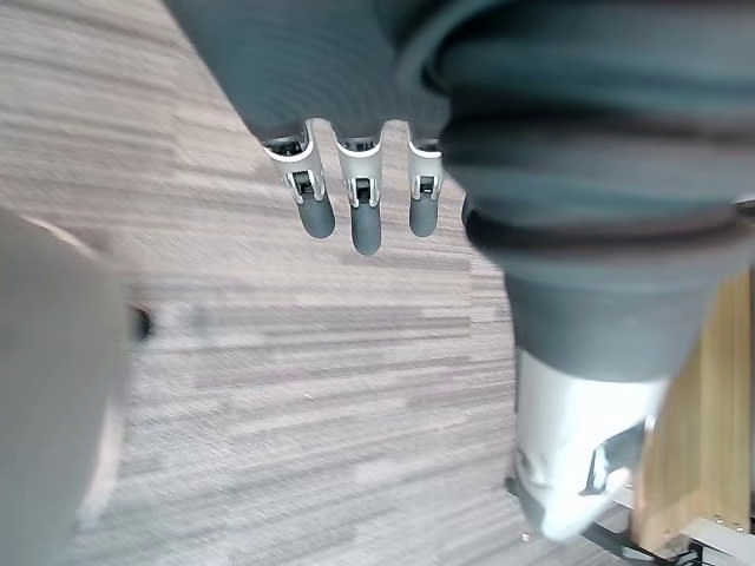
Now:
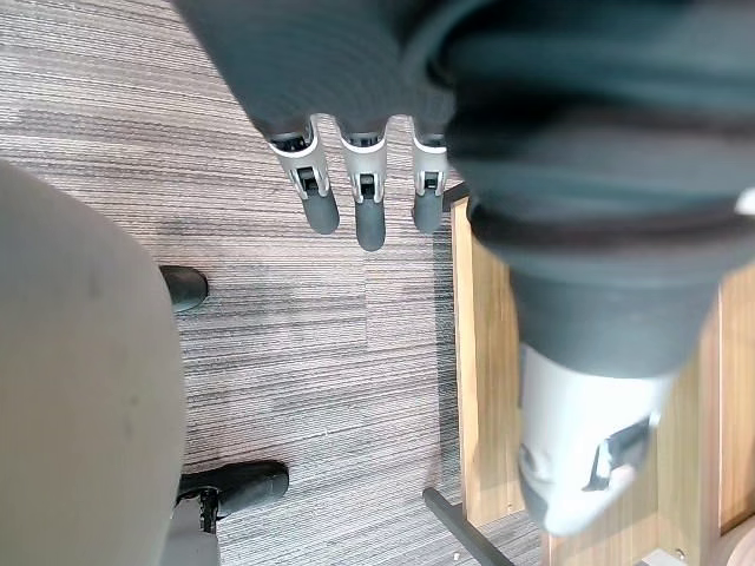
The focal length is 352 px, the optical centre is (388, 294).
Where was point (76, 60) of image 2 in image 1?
hidden
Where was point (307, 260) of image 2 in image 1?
[411, 283]
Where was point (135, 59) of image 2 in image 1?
hidden
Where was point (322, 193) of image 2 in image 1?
on the gripper
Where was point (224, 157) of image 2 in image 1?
hidden
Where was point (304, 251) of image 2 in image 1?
[409, 277]
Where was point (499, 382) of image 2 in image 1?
hidden
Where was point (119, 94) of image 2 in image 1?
hidden
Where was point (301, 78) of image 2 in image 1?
on the gripper
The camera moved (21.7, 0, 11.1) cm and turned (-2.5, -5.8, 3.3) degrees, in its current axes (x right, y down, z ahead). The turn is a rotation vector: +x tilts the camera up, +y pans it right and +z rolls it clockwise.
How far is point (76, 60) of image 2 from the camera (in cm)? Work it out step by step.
Same point in image 1: hidden, so can't triangulate
Estimated depth ~ 39.5 cm
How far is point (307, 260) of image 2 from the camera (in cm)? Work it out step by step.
Same point in image 1: (411, 283)
Lens distortion: small
With the camera's turn undone = (411, 283) rotated by (2.5, 5.8, -3.3) degrees = (446, 265)
Parallax in x = 446 - 307 = 139 px
Pixels from centre = 446 - 388 = 58 px
Depth = (focal length * move right - pixels from centre * move ahead) / parallax = (352 * 21.7 - 58 * 11.1) / 139 = (7638.4 - 643.8) / 139 = 6994.6 / 139 = 50.3 cm
